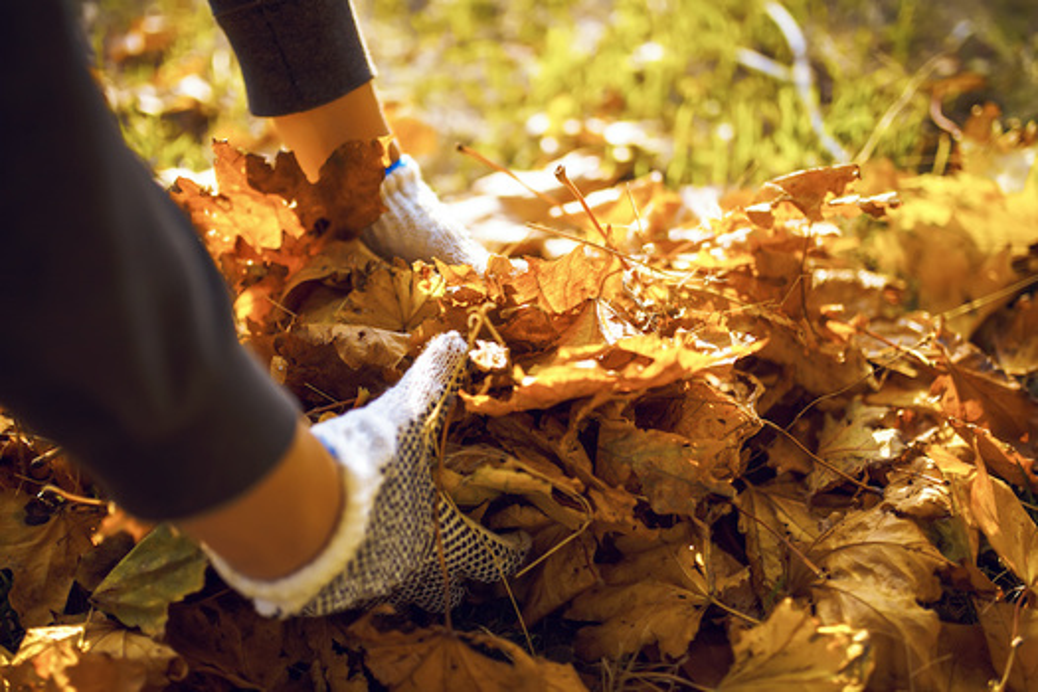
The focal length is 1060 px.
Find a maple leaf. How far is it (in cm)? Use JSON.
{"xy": [617, 378], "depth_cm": 59.1}
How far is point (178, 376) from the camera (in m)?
0.470
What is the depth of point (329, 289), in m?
0.755
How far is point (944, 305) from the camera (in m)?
0.876
